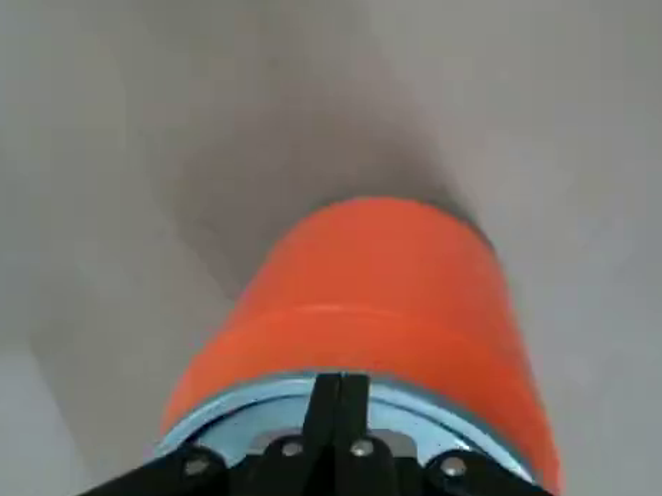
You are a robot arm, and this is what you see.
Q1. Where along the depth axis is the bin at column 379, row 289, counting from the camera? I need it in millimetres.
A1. 215 millimetres

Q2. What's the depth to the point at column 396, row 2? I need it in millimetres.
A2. 316 millimetres

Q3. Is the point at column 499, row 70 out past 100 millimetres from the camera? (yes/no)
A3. yes

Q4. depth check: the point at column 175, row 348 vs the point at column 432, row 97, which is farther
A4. the point at column 175, row 348

